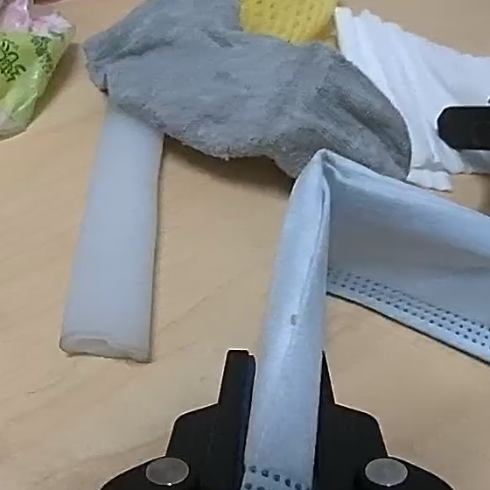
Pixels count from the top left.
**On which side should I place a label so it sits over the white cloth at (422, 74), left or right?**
right

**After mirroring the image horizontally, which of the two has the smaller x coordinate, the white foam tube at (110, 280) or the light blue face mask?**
the light blue face mask

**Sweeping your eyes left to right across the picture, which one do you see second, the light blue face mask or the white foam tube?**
the light blue face mask

